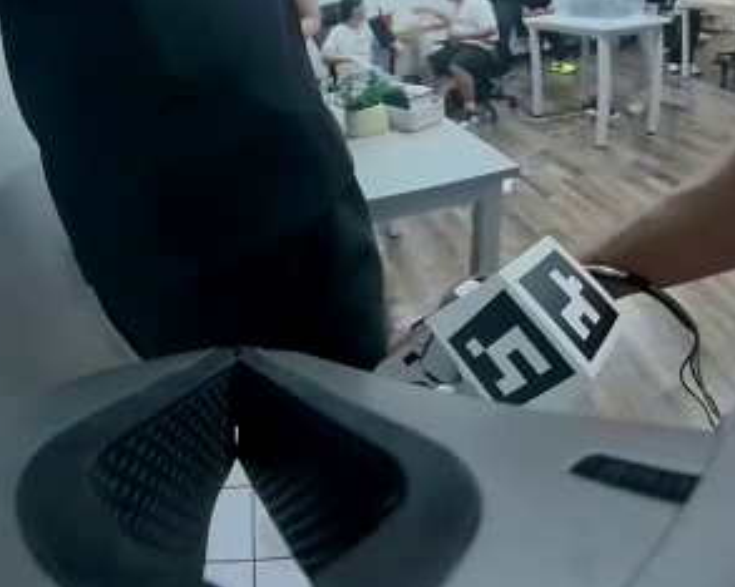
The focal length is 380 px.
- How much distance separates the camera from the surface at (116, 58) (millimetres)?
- 234 millimetres
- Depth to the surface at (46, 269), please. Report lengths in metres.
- 0.642 metres
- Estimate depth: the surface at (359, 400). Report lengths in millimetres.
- 88 millimetres
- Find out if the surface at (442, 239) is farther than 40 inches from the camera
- yes
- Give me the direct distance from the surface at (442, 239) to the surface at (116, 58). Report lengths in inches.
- 71.1 inches
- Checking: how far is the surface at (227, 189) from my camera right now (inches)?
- 14.3 inches
